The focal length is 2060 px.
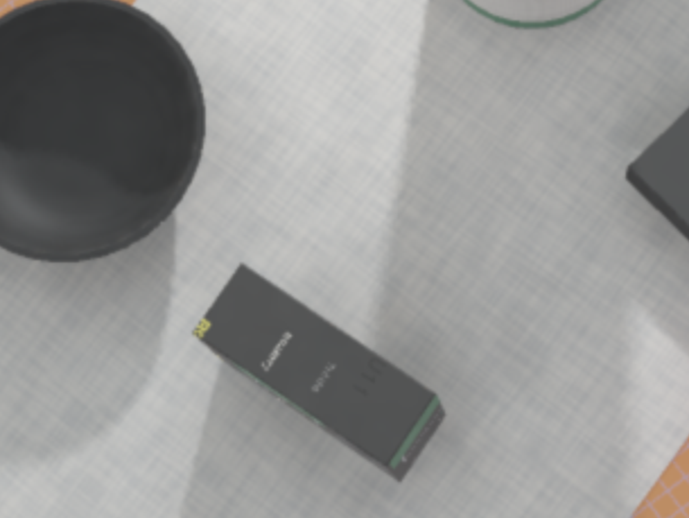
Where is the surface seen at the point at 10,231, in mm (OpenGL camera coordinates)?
(-126, 10, -777)

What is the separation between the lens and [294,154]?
79.1 cm

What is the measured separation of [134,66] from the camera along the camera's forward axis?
795mm

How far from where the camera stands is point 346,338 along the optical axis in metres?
0.71

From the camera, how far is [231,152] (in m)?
0.79

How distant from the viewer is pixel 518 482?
75.9cm

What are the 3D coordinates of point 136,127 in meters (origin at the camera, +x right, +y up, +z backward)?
(-0.080, 0.051, -0.795)

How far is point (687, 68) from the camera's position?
78.2 cm

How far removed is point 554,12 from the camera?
0.77 meters

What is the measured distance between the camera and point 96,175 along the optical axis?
0.79 meters

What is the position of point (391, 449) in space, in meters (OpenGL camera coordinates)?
(0.016, -0.064, -0.699)

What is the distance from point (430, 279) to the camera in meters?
0.78
